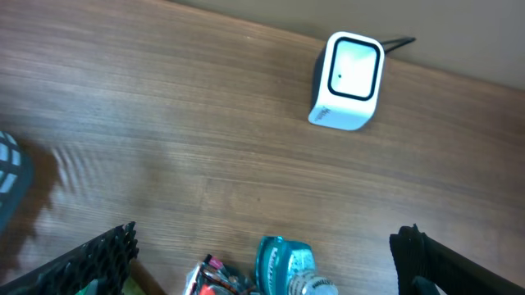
- Next target the white barcode scanner: what gripper-frame move gets the fingertips there? Reply in plain English.
- Approximately 125 millimetres to the right, 19 millimetres up and 325 millimetres forward.
